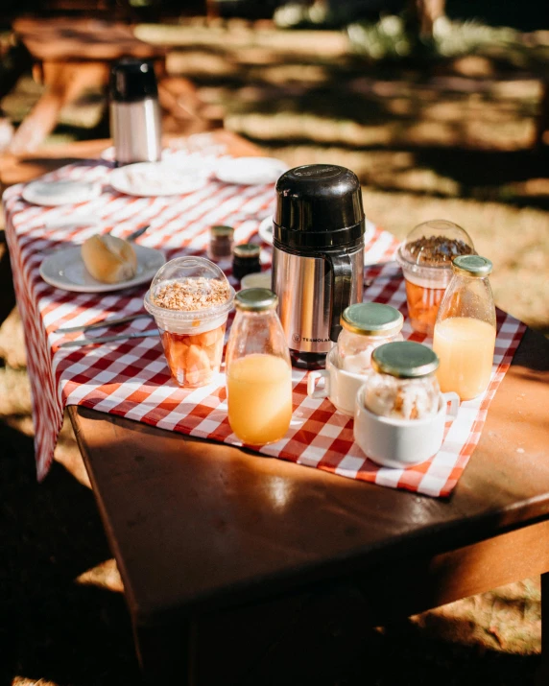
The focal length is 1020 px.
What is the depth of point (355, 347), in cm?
117.7
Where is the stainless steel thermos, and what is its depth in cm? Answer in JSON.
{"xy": [317, 256], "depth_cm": 123.3}
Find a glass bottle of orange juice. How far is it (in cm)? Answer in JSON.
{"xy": [258, 370], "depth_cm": 115.5}
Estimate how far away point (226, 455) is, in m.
1.17
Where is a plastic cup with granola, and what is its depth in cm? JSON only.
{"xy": [191, 317], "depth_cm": 123.2}
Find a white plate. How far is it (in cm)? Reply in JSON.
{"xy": [83, 280], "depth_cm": 153.9}
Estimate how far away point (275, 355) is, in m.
1.16
